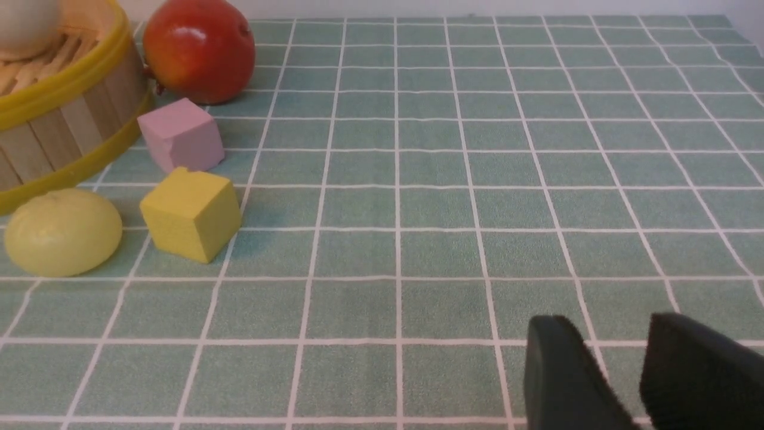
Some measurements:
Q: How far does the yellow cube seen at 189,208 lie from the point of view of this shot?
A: In this image, the depth of the yellow cube seen at 189,208 is roughly 288 mm.
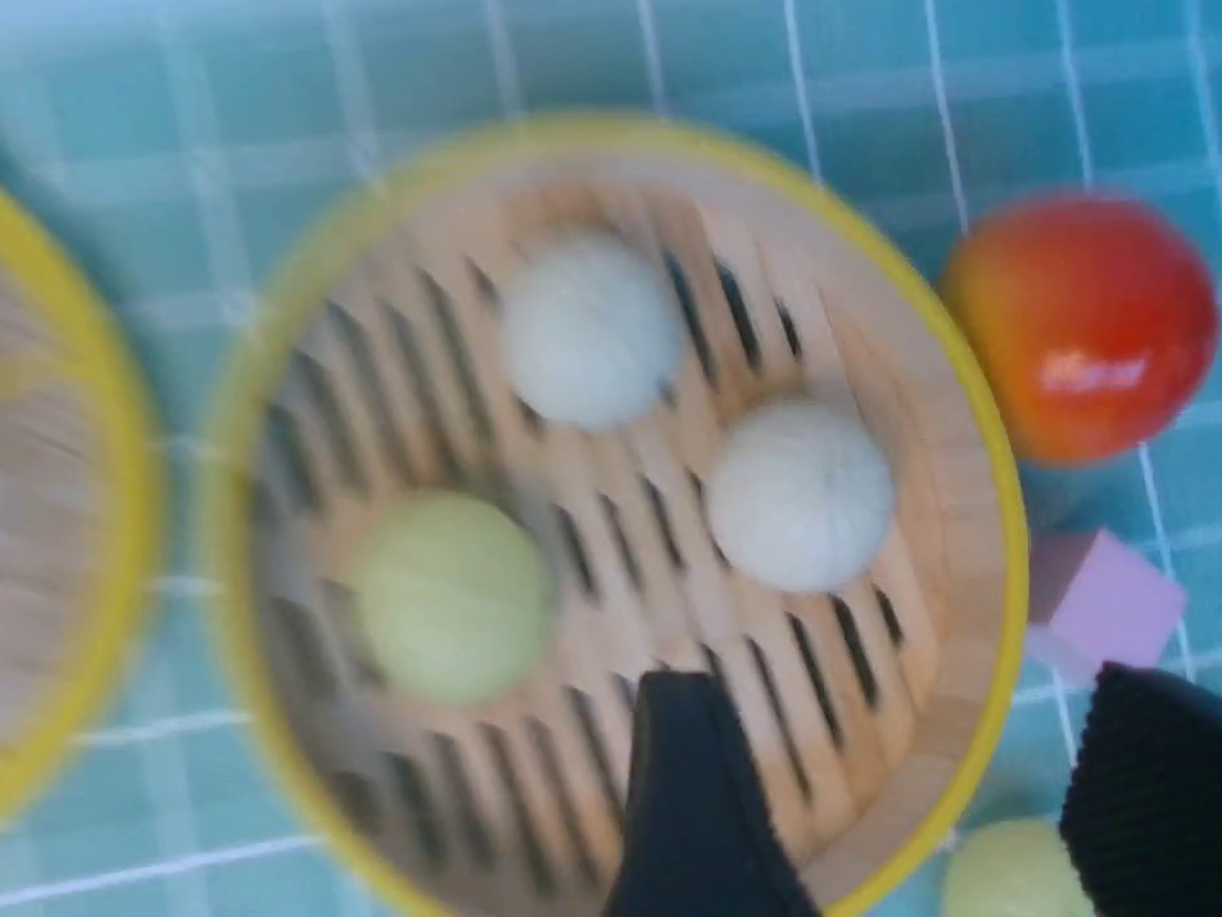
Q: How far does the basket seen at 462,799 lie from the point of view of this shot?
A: In this image, the depth of the basket seen at 462,799 is roughly 324 mm.
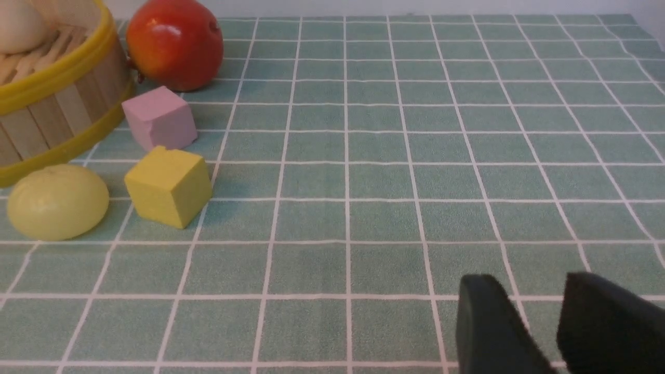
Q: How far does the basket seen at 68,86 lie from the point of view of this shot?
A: In this image, the depth of the basket seen at 68,86 is roughly 334 mm.
